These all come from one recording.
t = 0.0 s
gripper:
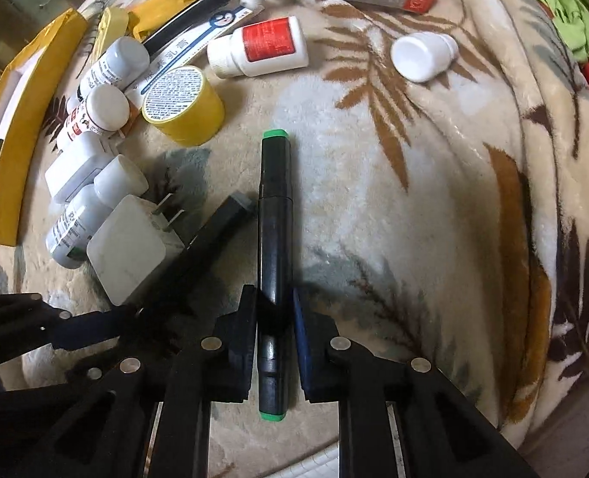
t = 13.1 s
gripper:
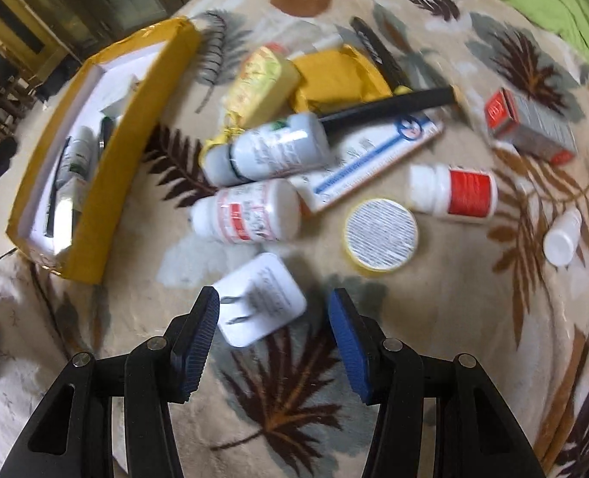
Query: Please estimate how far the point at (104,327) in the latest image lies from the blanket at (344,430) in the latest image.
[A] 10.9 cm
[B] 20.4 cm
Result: [B]
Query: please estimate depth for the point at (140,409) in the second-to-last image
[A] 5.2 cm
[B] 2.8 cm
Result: [A]
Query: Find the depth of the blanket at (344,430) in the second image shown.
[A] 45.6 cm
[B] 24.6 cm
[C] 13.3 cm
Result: [C]
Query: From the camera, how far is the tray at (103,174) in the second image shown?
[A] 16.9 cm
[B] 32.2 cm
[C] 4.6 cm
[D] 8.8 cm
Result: [A]
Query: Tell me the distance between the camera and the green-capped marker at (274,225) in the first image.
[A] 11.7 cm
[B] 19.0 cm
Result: [A]
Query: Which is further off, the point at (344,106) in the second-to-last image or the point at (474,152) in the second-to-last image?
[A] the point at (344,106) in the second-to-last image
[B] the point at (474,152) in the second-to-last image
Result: [A]
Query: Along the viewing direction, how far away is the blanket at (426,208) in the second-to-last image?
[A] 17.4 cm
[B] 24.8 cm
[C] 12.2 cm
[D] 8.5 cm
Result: [C]
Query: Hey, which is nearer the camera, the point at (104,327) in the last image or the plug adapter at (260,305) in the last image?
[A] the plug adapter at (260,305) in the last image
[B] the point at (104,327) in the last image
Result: [A]
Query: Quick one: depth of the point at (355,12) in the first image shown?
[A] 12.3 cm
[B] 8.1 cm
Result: [A]
